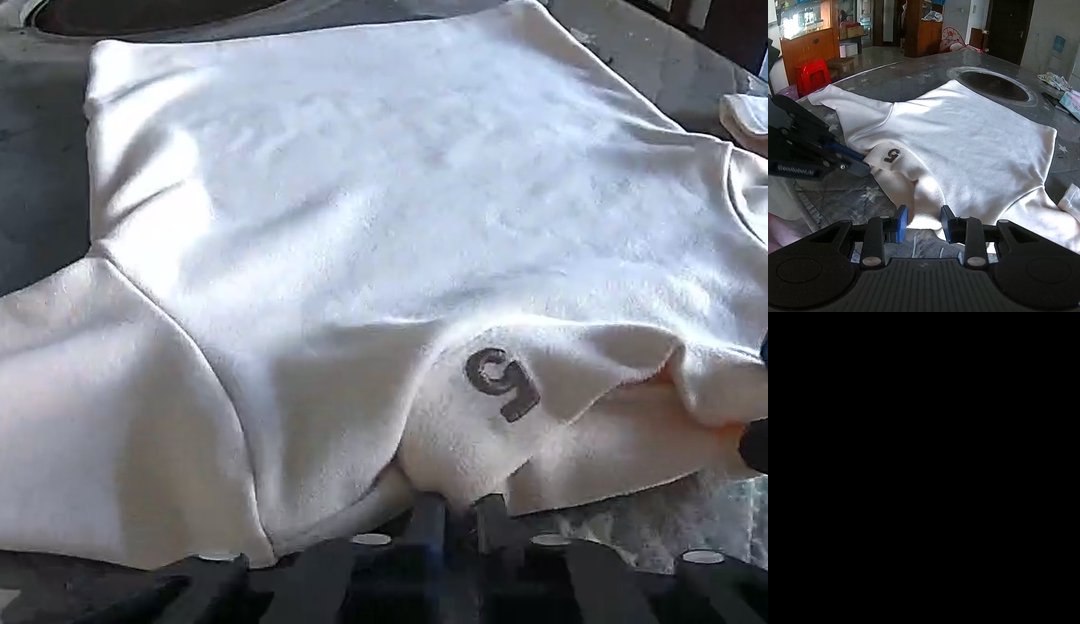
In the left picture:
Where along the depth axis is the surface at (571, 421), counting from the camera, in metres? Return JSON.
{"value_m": 0.173}

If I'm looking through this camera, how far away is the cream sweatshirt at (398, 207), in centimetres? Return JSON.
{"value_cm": 25.9}

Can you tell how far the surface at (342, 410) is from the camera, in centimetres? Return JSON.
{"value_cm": 16.7}

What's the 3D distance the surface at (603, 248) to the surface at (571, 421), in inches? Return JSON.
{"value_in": 3.7}

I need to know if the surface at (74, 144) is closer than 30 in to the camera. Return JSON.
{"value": true}

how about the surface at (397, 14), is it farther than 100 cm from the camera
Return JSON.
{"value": false}

